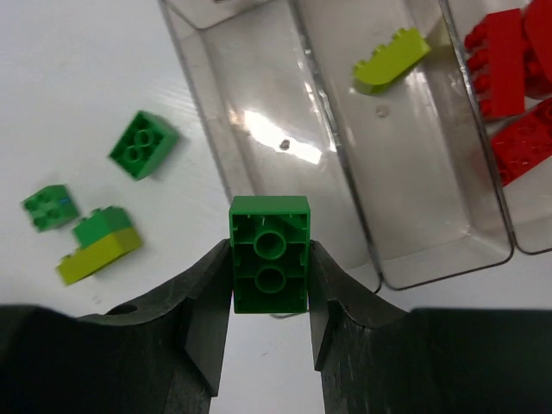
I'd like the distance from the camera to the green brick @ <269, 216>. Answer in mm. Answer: roughly 137mm
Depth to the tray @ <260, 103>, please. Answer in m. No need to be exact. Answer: roughly 0.27m
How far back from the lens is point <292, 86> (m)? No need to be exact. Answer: roughly 0.26m
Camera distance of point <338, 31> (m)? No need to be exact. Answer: roughly 0.25m
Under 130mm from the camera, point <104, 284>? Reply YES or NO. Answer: NO
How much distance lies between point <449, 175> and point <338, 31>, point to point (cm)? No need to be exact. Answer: roughly 14cm
